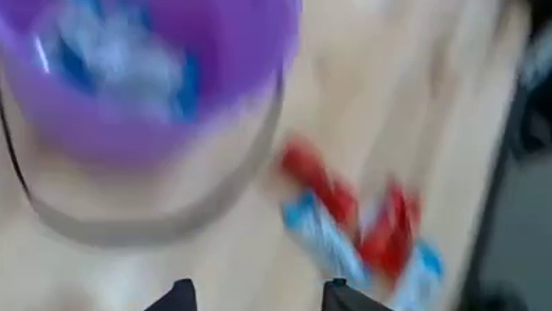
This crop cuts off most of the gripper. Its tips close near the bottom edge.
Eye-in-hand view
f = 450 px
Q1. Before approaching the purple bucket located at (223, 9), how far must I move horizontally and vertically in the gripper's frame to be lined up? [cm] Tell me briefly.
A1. You'd move 0.8cm to the left and 8.9cm up.

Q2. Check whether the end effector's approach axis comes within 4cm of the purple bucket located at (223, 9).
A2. No

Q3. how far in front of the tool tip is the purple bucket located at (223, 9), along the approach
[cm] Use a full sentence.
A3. Ignoring sideways offset, the purple bucket located at (223, 9) is ahead of the fingertips along the approach axis by 24.9cm.

